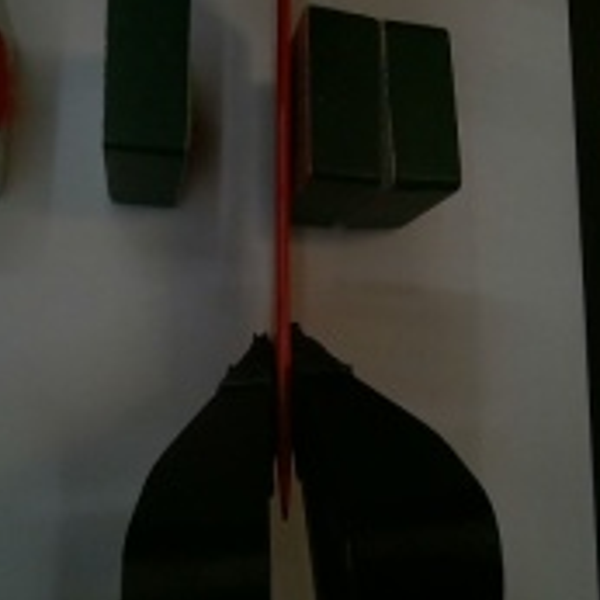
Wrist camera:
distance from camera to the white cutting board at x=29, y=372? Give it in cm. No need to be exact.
14
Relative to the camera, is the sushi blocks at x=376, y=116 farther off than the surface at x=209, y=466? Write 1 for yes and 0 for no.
1
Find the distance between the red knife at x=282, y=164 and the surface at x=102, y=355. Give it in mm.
63
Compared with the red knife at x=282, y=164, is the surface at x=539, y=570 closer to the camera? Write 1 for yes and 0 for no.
0
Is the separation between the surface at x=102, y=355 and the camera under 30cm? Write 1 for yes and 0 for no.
1
